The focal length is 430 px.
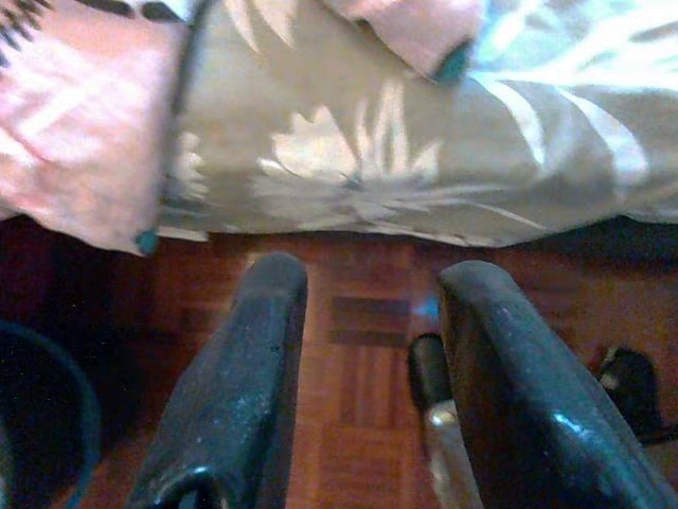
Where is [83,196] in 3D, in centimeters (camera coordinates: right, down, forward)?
(-16.8, -3.6, 27.4)

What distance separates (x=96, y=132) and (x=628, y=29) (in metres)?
0.316

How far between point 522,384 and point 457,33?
19.7cm

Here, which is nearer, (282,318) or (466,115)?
(282,318)

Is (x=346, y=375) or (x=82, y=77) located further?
(x=346, y=375)

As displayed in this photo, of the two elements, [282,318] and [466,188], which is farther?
[466,188]

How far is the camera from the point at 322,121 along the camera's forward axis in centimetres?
26.7

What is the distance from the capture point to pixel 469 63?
24.6cm

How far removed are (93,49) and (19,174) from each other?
9.1 cm

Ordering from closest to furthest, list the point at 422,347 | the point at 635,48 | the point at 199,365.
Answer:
1. the point at 199,365
2. the point at 635,48
3. the point at 422,347

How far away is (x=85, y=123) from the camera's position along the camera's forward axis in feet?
0.828

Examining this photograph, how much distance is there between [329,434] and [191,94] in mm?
558

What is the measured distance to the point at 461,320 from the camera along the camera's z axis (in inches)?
3.38

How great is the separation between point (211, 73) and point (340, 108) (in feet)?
0.268

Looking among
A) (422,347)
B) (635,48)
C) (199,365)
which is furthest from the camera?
(422,347)

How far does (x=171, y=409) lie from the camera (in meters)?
0.059

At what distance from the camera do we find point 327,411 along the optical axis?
66.6 centimetres

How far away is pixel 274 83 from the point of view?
26.0 cm

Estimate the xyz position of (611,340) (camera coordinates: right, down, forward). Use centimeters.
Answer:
(41.1, 13.4, 64.3)

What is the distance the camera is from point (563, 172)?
26.8 cm

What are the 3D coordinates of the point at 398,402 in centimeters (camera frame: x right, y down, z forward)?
(8.7, 23.1, 65.8)

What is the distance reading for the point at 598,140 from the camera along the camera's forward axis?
0.840 ft

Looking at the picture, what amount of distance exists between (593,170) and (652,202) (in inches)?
2.07
